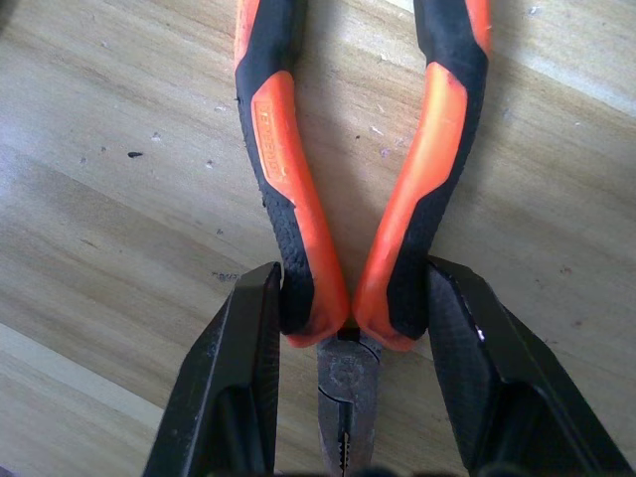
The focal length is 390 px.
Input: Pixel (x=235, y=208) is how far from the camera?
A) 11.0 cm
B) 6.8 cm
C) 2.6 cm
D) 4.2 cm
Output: A) 11.0 cm
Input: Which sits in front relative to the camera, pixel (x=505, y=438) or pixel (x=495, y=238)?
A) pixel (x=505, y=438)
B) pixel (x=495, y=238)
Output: A) pixel (x=505, y=438)
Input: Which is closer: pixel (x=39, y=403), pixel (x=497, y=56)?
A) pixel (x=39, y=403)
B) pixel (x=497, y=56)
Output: B) pixel (x=497, y=56)
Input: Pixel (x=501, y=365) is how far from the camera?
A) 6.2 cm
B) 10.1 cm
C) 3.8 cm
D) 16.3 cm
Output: A) 6.2 cm
